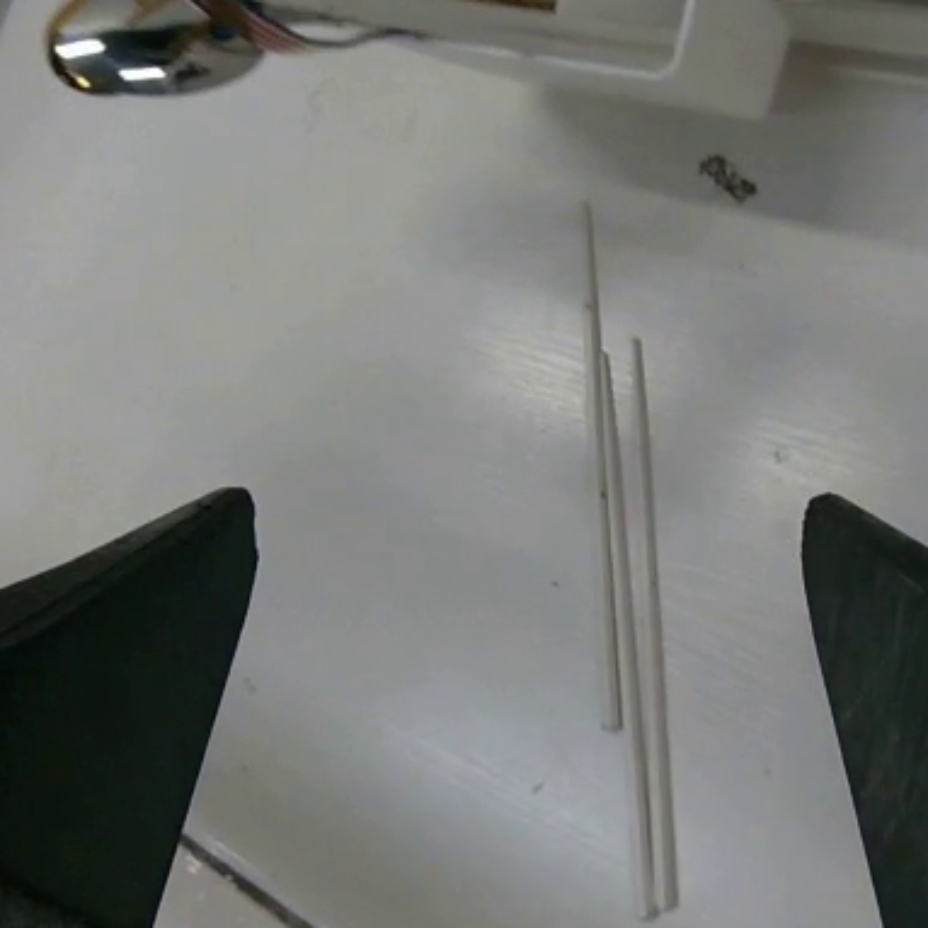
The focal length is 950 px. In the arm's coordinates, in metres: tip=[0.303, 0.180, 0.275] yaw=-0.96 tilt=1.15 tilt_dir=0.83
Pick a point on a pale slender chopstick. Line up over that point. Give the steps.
Pale slender chopstick: at (667, 858)
Going straight down, the gripper lands at: (824, 572)
Gap right in the picture ≈ -0.068 m
Gap up in the picture ≈ -0.112 m
Picture right, in the arm's axes = (cos(yaw), sin(yaw)) = (cos(-0.96), sin(-0.96)) = (0.574, -0.819)
Picture up, in the arm's axes = (-sin(yaw), cos(yaw)) = (0.819, 0.574)
Move = gap right × picture right + gap up × picture up = -0.068 × (0.574, -0.819) + (-0.112) × (0.819, 0.574) = (-0.131, -0.009) m
New position = tip + move = (0.303, 0.180) + (-0.131, -0.009) = (0.172, 0.171) m
Length of the move = √((-0.131)² + (-0.009)²) = 0.131 m
Already lined up (within 0.02 m)? 0.131 ≥ 0.02, so no
